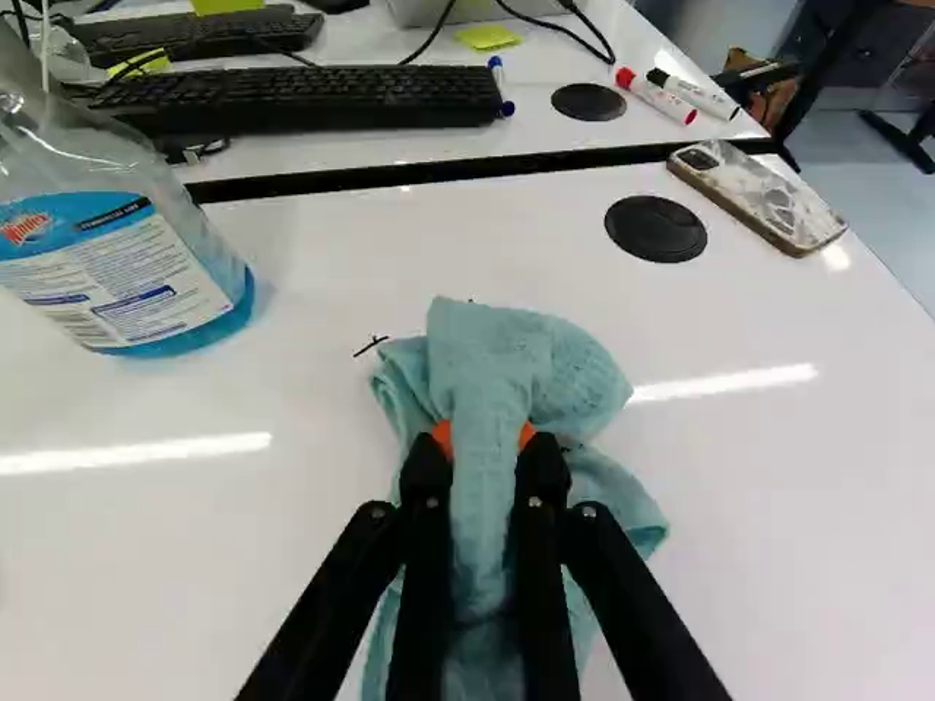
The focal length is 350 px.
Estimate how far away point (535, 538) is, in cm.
11.3
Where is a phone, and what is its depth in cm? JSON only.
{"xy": [758, 193], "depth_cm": 32.4}
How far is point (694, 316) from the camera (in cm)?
26.5
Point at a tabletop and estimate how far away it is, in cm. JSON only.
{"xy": [306, 554], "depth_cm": 18.1}
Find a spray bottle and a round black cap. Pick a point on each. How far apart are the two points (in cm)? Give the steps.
Spray bottle: pixel (126, 241), depth ≈ 17.2 cm
Round black cap: pixel (655, 228), depth ≈ 31.1 cm
Gap in the image plane ≈ 34.0 cm
Depth gap = 31.1 - 17.2 = 13.9 cm
Straight-line distance = √(gap in the image plane² + depth gap²) = √(34.0² + 13.9²) = 36.7 cm
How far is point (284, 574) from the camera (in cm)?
17.6
